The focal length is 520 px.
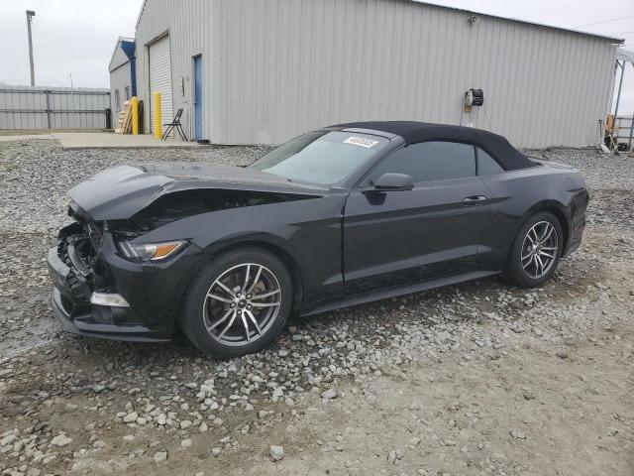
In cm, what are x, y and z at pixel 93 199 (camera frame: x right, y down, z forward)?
(-133, -23, 310)

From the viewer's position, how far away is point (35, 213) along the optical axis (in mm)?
6703

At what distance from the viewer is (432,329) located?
376 cm

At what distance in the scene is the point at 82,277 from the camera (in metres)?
2.93

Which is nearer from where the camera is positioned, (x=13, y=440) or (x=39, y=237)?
(x=13, y=440)

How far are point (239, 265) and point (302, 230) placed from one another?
1.55 ft

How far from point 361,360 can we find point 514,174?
2265 millimetres

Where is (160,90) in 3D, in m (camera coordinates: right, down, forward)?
(-5.29, -4.99, 17.69)

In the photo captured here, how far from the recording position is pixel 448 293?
4.45 metres

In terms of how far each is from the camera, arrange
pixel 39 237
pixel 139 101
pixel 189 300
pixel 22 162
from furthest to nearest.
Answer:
pixel 139 101, pixel 22 162, pixel 39 237, pixel 189 300

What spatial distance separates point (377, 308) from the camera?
13.2 ft

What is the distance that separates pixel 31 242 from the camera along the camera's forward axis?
546 centimetres

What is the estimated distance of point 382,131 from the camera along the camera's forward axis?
408 cm

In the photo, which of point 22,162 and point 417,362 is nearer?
point 417,362

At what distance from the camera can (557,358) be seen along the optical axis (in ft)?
11.2

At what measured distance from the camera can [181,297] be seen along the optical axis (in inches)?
115

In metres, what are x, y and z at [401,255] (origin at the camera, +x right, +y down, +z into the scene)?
(0.61, 0.12, 3.75)

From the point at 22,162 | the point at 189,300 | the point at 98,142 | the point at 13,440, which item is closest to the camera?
the point at 13,440

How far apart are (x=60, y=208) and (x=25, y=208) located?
440 millimetres

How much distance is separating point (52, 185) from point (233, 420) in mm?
6917

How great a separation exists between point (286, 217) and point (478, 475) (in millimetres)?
1727

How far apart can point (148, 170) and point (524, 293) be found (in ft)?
10.7

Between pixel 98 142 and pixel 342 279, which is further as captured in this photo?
pixel 98 142
